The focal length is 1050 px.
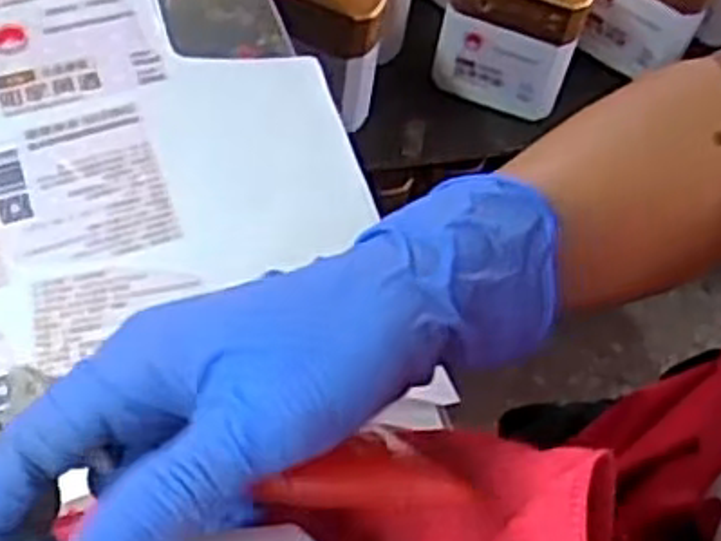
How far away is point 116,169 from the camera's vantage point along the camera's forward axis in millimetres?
445

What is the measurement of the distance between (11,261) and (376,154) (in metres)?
0.510

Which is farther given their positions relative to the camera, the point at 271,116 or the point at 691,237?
the point at 271,116

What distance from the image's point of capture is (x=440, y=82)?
36.94 inches

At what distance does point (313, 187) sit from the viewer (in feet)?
1.504

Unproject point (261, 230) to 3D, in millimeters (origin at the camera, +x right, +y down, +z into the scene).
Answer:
(-41, -17, 440)

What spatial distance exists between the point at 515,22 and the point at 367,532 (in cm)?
64.0

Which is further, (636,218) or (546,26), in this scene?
(546,26)

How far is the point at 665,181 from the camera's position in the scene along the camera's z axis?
1.197 ft

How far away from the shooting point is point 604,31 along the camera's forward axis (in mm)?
961

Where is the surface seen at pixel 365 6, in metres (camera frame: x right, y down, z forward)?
(0.004, -0.202, 0.807)

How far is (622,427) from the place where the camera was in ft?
1.799

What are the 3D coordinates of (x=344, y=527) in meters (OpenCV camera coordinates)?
(-0.005, 0.074, 0.301)

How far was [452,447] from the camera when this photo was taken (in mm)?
322

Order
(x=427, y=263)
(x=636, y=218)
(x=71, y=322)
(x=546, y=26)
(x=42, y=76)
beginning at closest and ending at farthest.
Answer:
(x=427, y=263)
(x=636, y=218)
(x=71, y=322)
(x=42, y=76)
(x=546, y=26)

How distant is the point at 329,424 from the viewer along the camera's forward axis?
0.261 metres

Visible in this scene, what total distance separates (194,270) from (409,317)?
0.170 m

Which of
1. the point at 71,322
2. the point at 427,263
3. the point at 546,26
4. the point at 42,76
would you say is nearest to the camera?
the point at 427,263

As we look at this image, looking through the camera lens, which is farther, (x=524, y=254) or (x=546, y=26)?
(x=546, y=26)

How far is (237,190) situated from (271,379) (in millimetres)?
204

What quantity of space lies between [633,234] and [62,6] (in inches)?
11.43

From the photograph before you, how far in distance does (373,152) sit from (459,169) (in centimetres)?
7.9

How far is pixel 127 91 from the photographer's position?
0.464 m
